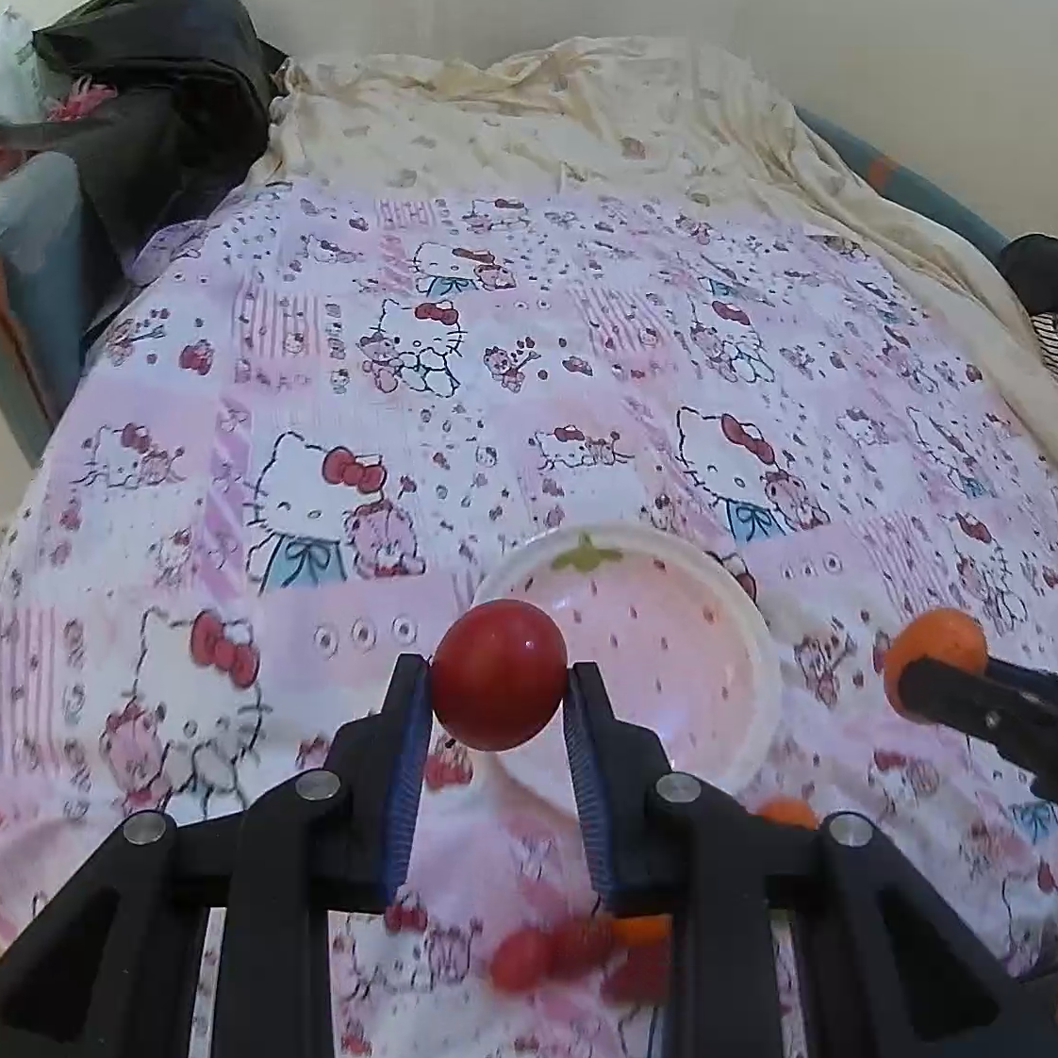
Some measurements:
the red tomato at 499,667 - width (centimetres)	2.7
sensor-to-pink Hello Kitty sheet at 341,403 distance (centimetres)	42.7
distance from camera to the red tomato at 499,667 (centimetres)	10.8
